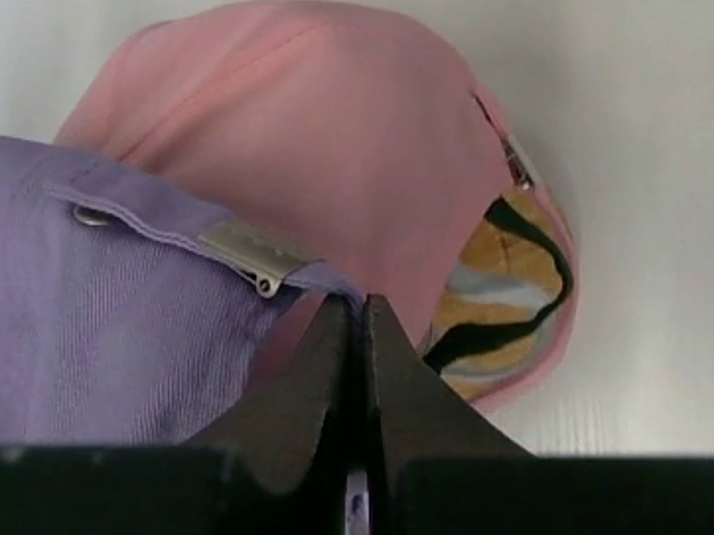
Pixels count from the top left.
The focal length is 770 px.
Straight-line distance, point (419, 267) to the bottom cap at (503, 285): 1.9 in.
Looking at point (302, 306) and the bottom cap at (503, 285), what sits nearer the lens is point (302, 306).
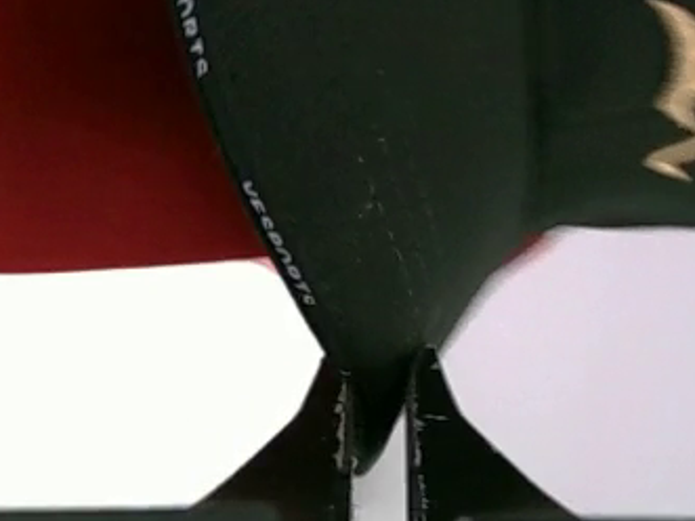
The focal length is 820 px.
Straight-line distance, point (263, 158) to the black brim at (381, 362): 1.5 in.
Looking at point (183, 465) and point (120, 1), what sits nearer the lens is point (120, 1).
